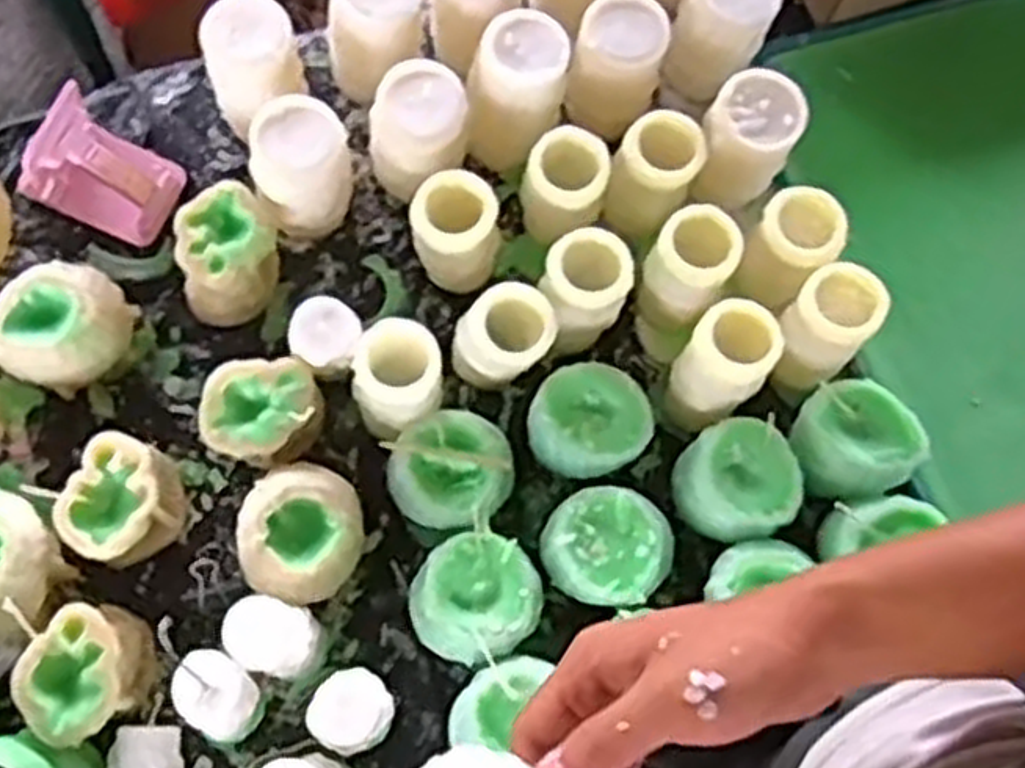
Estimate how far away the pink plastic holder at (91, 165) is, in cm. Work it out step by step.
Endpoints: (34, 132), (169, 217)
Physical size ≈ 10.8 cm
Size in pixels = √((169 − 34)² + (217 − 132)²) = 160 px
Focal length ≈ 1130 px
Distance from the camera = focal length × physical size ÷ size in pixels = 1130 × 10.8 ÷ 160 = 76.3 cm
